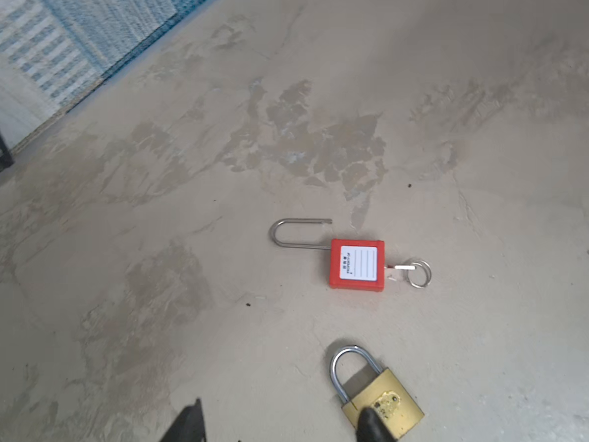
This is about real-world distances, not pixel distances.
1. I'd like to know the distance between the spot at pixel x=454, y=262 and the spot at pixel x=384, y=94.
about 17.6 cm
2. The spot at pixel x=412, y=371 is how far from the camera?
about 26.8 cm
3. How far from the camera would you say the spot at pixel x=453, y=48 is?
about 36.6 cm
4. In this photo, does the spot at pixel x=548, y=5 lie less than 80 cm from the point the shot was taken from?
yes
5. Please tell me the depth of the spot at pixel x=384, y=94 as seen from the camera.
about 36.0 cm
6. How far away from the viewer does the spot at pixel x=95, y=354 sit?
about 31.0 cm
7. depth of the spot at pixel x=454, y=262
about 29.3 cm
